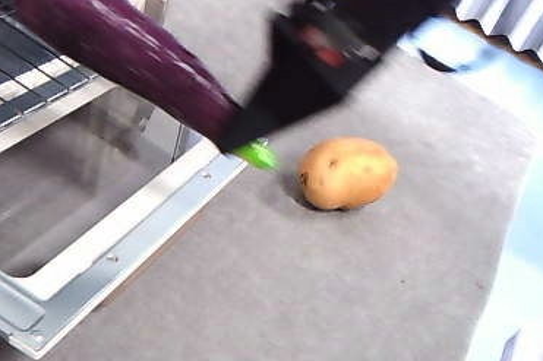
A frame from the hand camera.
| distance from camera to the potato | 22.1 inches |
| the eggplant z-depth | 13.6 inches |
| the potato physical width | 2.5 inches |
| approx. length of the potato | 3.5 inches |
